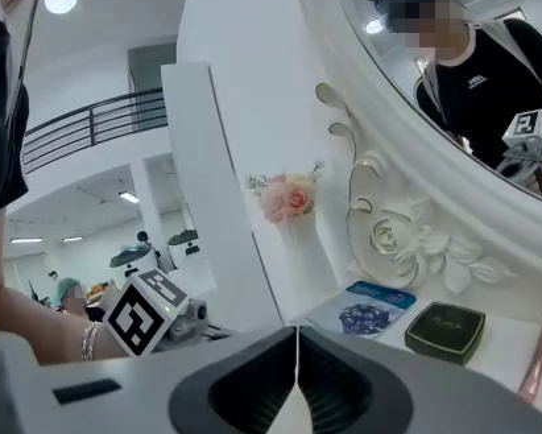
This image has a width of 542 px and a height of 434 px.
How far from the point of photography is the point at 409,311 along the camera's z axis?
0.626 feet

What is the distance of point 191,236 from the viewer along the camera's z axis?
234.6cm

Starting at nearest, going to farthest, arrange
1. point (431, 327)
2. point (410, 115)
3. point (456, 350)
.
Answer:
point (456, 350), point (431, 327), point (410, 115)

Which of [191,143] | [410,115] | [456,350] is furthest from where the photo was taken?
[191,143]

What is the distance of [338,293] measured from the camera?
308 millimetres

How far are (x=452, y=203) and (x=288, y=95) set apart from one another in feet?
1.17

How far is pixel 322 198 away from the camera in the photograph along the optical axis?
0.37m

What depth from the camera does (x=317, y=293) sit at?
322 mm

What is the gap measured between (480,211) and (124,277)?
265.6cm

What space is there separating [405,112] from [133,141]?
370.5cm

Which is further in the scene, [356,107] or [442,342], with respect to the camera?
[356,107]

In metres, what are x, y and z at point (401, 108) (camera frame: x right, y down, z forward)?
(0.132, -0.117, 0.168)

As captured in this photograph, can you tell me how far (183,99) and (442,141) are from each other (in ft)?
3.60

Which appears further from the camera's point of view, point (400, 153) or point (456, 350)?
point (400, 153)

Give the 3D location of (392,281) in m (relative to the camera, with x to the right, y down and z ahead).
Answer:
(0.166, 0.089, 0.234)

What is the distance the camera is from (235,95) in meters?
0.69

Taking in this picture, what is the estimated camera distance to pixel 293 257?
33.2cm

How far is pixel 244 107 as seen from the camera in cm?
62.8

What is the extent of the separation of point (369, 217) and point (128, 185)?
4.46 meters

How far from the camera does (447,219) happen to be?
0.15 m

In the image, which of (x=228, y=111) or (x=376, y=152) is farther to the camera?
(x=228, y=111)

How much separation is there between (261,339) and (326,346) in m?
0.03

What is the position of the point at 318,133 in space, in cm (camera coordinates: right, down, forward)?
(7.8, -14.3, 32.1)
